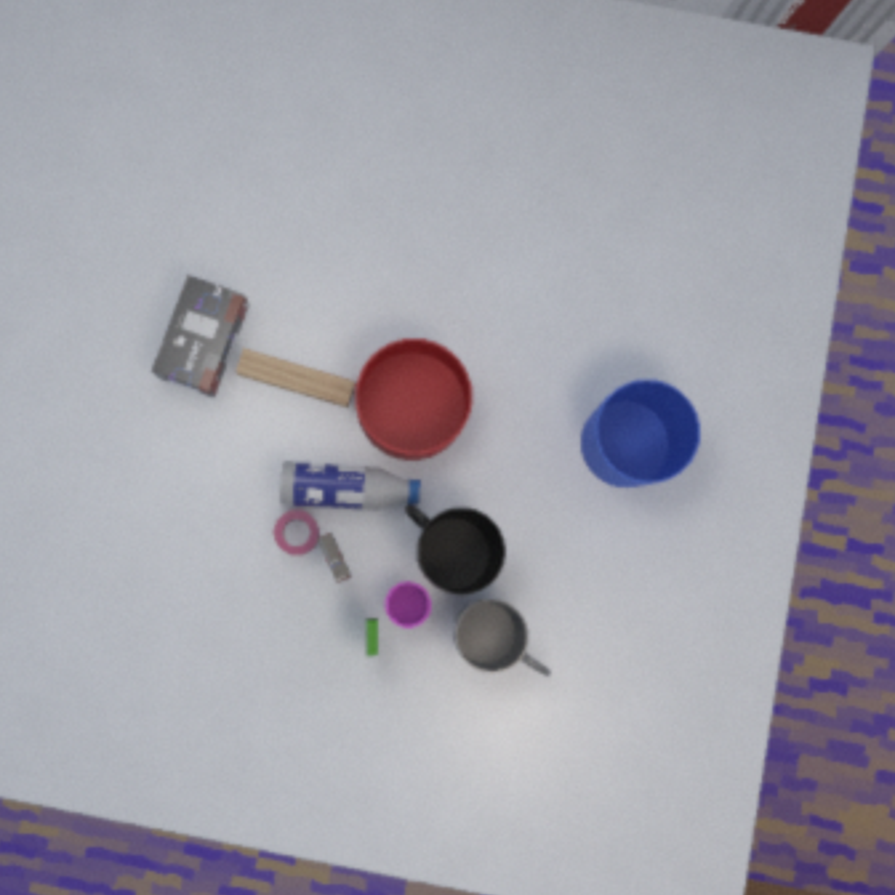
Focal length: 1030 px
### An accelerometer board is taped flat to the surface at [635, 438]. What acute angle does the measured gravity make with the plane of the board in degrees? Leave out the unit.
90

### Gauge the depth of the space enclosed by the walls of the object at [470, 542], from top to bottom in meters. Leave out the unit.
0.115

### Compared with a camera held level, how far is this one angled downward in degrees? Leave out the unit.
81

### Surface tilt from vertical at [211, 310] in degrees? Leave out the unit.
90

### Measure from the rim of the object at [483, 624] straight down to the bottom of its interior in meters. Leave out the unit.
0.074

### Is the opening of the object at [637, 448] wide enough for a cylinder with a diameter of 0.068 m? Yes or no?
Yes

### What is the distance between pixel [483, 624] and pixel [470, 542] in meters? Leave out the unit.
0.098

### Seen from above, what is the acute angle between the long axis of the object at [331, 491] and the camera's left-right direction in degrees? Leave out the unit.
4

